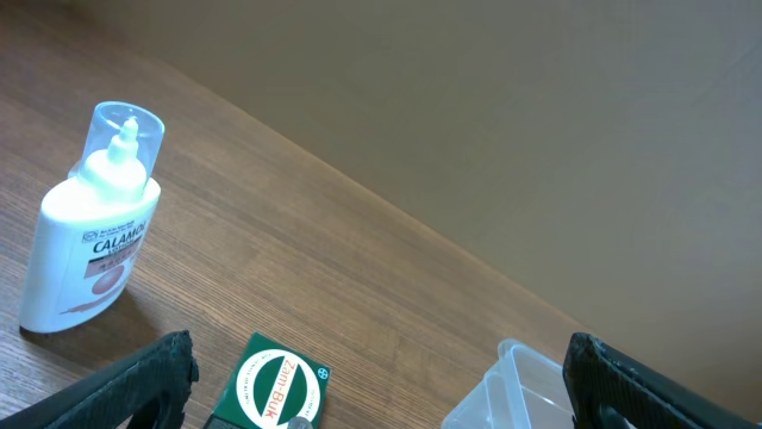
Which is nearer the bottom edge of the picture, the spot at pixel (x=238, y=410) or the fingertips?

The spot at pixel (x=238, y=410).

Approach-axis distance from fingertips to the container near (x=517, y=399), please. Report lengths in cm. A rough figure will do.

10 cm.

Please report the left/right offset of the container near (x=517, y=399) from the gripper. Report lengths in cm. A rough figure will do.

9 cm right.

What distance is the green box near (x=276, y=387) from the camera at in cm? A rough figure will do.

24 cm.

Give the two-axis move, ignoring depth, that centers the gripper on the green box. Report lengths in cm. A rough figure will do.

6 cm left; 13 cm down.

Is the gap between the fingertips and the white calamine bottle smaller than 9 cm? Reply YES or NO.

NO.

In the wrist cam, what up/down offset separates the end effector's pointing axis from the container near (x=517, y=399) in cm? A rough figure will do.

14 cm down.

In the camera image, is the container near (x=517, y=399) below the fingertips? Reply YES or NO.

YES.

